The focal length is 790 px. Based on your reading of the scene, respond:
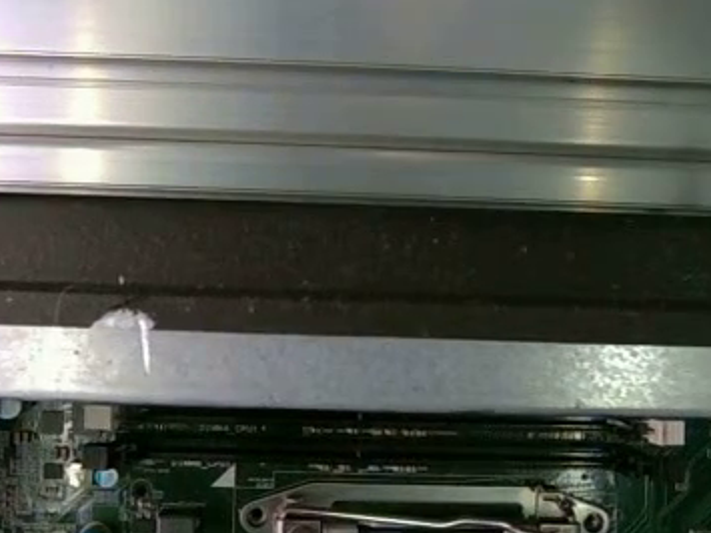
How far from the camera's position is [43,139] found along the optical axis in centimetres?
24.7

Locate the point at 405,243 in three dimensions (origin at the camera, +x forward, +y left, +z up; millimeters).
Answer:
(71, -4, 2)

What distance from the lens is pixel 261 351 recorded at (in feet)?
0.233

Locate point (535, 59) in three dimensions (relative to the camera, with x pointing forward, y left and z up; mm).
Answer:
(256, -57, 66)

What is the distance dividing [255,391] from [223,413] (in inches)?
5.88

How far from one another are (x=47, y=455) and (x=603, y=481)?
155 millimetres

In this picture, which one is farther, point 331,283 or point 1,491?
point 1,491

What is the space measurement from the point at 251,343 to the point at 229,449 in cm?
15.4

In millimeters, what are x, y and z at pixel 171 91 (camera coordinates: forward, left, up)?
(249, 59, 56)

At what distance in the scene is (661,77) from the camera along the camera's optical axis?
0.260m

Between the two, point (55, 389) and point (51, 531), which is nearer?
point (55, 389)

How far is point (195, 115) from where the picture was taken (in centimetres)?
25.1

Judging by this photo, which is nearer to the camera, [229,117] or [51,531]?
[51,531]

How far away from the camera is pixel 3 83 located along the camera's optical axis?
0.244 metres

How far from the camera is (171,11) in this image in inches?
9.66

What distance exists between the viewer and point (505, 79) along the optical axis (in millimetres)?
257

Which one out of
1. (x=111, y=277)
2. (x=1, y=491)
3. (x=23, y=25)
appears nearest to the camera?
(x=111, y=277)

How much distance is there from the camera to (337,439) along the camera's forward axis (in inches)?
8.62

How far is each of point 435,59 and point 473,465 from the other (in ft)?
0.412

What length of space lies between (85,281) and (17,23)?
20.7cm

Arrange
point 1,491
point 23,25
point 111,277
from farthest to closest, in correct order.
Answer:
point 23,25, point 1,491, point 111,277

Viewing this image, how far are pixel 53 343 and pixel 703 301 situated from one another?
59 mm

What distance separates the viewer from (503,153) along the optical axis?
0.852ft
